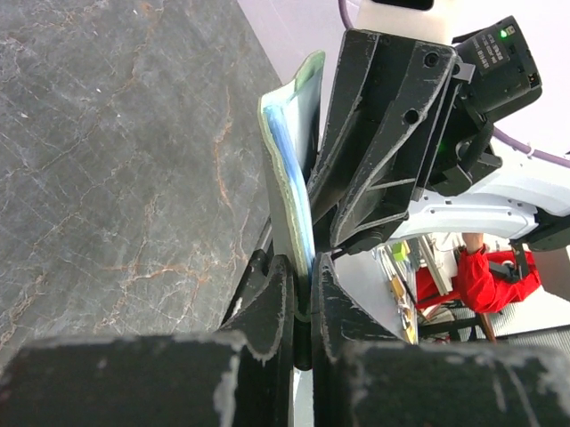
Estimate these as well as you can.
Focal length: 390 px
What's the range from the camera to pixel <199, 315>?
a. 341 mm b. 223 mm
a.
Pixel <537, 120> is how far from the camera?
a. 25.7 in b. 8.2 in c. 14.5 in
a.
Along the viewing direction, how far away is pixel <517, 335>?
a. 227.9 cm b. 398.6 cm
b.
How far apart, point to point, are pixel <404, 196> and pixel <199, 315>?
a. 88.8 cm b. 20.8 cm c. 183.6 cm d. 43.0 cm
b.
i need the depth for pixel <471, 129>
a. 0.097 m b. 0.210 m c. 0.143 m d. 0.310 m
d.
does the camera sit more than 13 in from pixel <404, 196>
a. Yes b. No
b.
